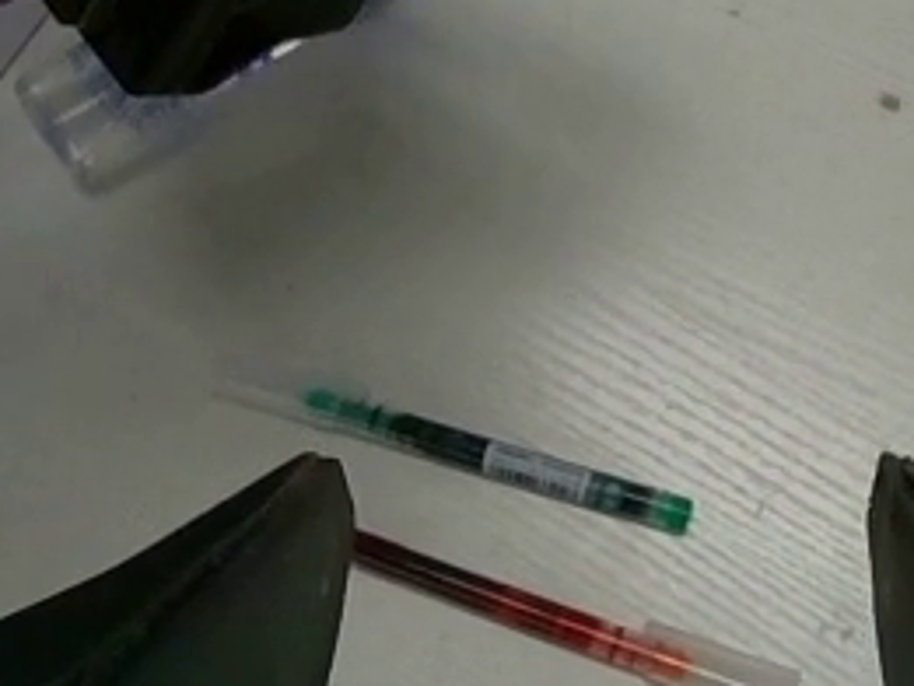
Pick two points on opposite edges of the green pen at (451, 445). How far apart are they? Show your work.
Real size: about 14.2 cm
Edge pixels: (225, 374), (692, 521)
Apparent size = sqrt((692 - 225)^2 + (521 - 374)^2) = 490 px
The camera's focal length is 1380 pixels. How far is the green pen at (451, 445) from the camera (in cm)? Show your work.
Distance from the camera = focal length * real size / apparent size = 1380 * 14.2 / 490 = 40.0 cm
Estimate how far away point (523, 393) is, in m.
0.392
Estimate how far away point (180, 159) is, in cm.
41.7
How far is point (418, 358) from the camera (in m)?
0.396
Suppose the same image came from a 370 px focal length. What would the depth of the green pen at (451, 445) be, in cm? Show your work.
Distance from the camera = focal length * real size / apparent size = 370 * 14.2 / 490 = 10.7 cm
